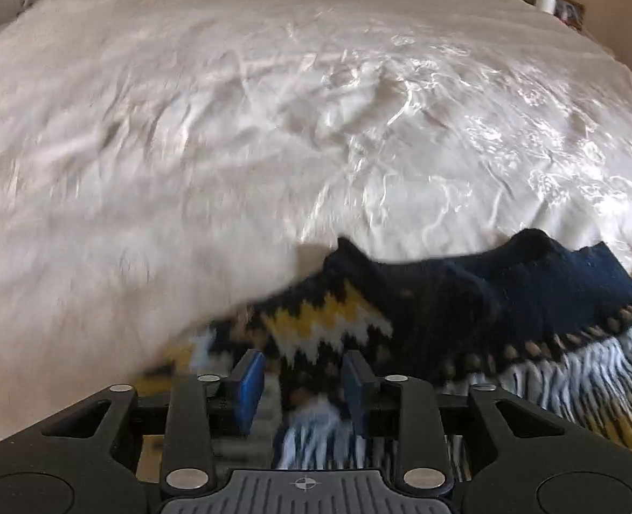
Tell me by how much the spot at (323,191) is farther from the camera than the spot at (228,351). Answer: approx. 10.5 centimetres
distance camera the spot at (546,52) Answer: approx. 71.6 centimetres
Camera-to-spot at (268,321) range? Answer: approx. 21.9 centimetres
